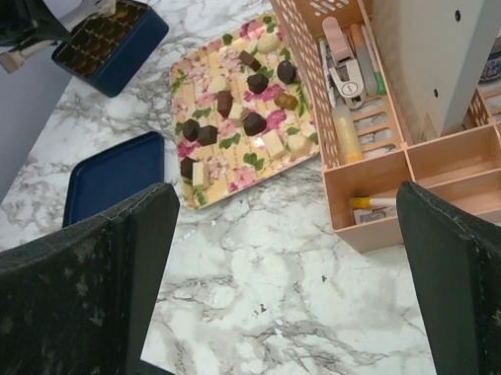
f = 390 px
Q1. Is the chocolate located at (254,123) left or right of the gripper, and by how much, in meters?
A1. 0.056 m to the left.

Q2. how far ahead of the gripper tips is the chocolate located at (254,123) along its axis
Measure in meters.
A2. 0.284 m.

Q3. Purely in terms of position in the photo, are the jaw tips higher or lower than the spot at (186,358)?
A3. Higher.

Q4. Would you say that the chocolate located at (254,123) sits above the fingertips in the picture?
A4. Yes.

